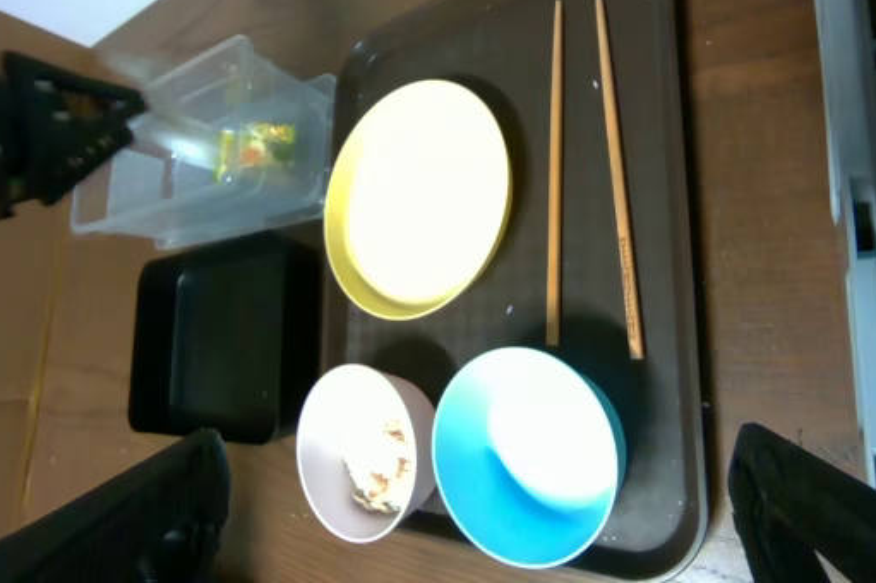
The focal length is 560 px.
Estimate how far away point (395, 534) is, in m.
0.413
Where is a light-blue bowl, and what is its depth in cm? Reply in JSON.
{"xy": [528, 443], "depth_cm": 35.6}
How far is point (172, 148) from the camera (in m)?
0.673
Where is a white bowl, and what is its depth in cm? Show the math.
Pixel: (360, 396)
Opposite edges: (363, 365), (367, 540)
Apparent span = √((367 - 363)² + (540 - 365)²) = 175 px
Actual span ≈ 12.0 cm
Depth = focal length · actual span / apparent span = 560 · 12.0 / 175 = 38.4 cm
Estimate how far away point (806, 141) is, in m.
0.290
